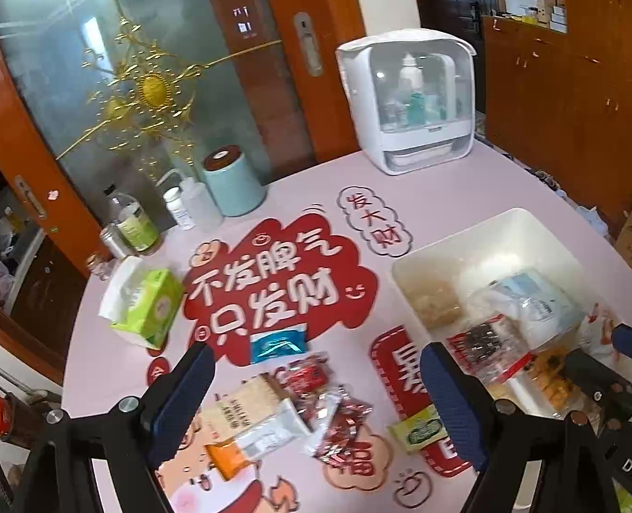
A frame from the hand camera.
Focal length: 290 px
[request] How far is pixel (222, 384) from where the picture was taken, in cm? No need to be exact.
[reply] 37 centimeters
[request] How far is pixel (300, 259) from where the picture was taken, in cm? No need to be exact.
[reply] 50 centimeters
[request] How far is pixel (431, 47) from where the picture was taken, in cm? No need to be exact.
[reply] 44 centimeters
[request] How far is pixel (115, 396) from where the picture was taken, in cm? No need to be exact.
[reply] 38 centimeters
[request] How far is pixel (208, 63) from where the picture was taken, in cm? No need to be exact.
[reply] 50 centimeters
[request] How far is pixel (271, 233) from where the picture was taken, in cm? No need to be exact.
[reply] 56 centimeters
[request] Tell me the distance between the camera and pixel (530, 324). (Unit: cm) No need to be exact.
[reply] 26 centimeters
